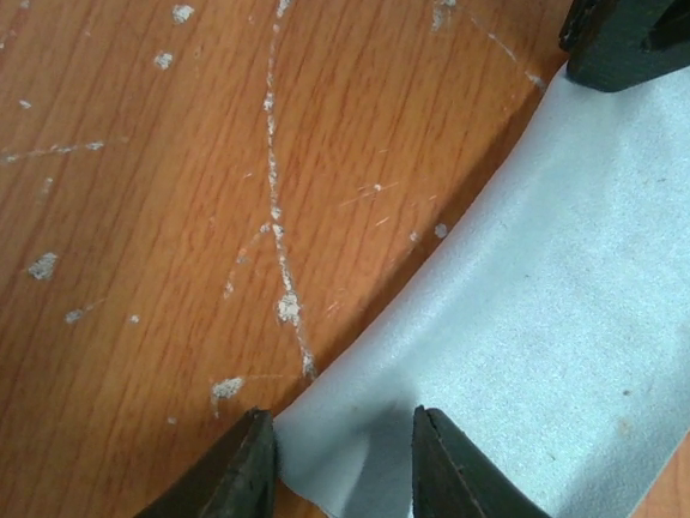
The spot at pixel (478, 59) vs the spot at pixel (419, 504): is the first one farther from the camera? Yes or no? -> yes
How far is the spot at pixel (508, 200) from where the picture was taken? -> approximately 0.108 m
Tell me the distance from the viewpoint to the spot at pixel (421, 200). -> approximately 0.108 m
What depth would a depth sensor at the camera report for the spot at pixel (356, 163)? -> approximately 0.107 m
How far from the camera would you say the spot at pixel (643, 371) is? -> approximately 0.106 m
The spot at pixel (242, 211) is less than 0.05 m from camera, true? Yes or no? -> no
